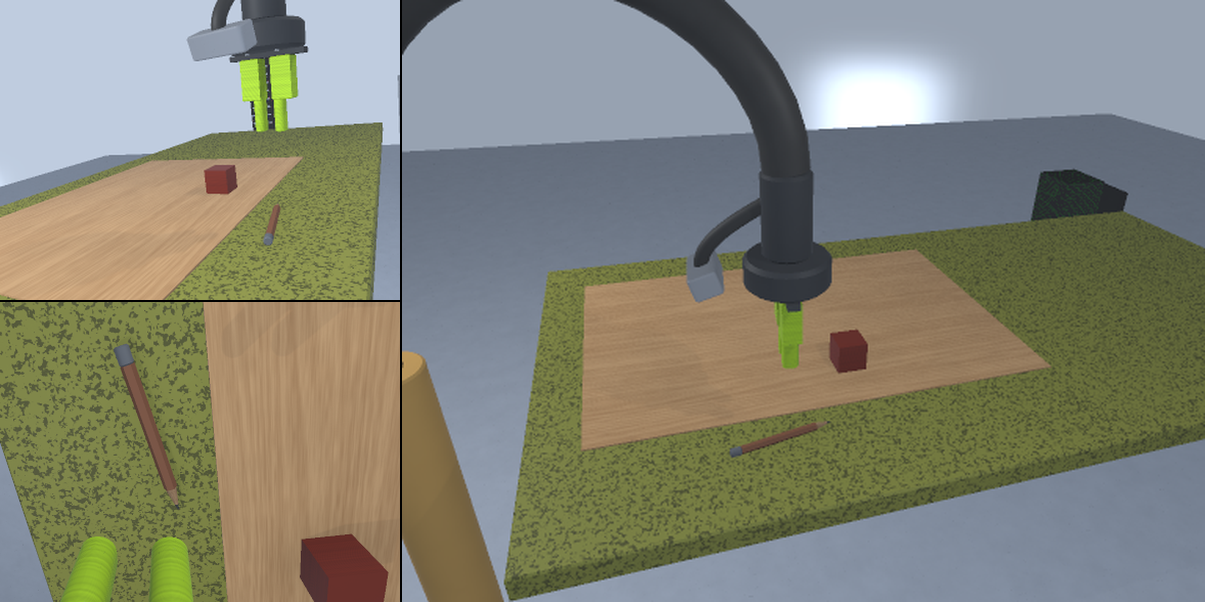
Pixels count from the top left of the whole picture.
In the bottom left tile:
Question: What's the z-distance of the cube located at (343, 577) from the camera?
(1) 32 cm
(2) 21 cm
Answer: 2

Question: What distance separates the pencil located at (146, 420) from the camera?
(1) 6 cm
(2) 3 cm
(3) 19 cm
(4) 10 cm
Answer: 3

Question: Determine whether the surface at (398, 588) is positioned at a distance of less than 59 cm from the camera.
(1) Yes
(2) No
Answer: 1

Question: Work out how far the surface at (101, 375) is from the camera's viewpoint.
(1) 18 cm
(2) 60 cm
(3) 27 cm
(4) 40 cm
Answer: 1

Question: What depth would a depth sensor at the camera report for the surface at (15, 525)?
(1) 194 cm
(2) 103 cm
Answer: 2

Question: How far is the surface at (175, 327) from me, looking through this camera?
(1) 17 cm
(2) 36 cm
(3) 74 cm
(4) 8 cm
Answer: 1

